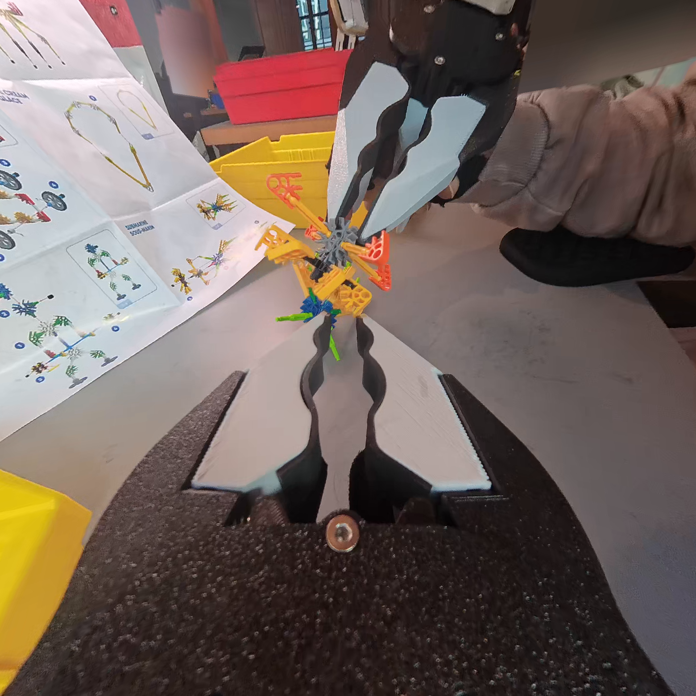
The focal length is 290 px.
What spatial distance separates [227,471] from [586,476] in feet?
0.691

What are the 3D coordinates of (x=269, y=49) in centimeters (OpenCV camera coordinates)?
(-112.7, -430.1, 421.2)

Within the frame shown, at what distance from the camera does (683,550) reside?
148mm

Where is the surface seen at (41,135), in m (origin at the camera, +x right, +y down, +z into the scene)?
(-0.303, -0.211, 0.289)

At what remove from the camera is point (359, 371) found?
257 millimetres

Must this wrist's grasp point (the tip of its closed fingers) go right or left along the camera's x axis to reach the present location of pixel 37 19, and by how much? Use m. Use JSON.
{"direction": "left", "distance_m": 0.333}

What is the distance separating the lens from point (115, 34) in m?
0.407

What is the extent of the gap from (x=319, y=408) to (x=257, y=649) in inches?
7.67

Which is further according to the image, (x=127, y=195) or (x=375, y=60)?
(x=127, y=195)

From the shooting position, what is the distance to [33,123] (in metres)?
0.287

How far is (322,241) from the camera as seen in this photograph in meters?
0.133

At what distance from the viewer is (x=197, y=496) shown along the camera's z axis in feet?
0.202

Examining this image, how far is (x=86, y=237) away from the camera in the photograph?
29.9 cm

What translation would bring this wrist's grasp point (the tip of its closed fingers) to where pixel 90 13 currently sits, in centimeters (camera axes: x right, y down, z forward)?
(-33.6, -42.2, 22.8)

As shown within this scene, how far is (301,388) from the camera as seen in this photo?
0.090m

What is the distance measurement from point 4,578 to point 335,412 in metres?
0.179

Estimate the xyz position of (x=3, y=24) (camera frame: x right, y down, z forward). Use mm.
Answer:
(-342, -322, 290)

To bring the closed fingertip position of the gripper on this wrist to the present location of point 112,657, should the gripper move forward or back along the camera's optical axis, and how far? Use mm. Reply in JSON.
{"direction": "back", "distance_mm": 114}

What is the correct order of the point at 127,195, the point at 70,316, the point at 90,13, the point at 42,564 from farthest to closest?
the point at 90,13 > the point at 127,195 > the point at 70,316 > the point at 42,564

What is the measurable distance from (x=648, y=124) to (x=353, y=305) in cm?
33.2

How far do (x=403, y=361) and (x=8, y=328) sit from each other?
370mm

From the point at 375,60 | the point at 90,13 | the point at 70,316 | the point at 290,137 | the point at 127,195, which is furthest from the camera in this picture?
the point at 290,137

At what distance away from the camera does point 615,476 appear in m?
0.175

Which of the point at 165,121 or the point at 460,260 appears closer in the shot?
the point at 460,260

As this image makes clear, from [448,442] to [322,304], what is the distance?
0.215m

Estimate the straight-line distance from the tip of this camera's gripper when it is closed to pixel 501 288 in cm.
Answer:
24.4

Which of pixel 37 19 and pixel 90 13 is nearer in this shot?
pixel 37 19
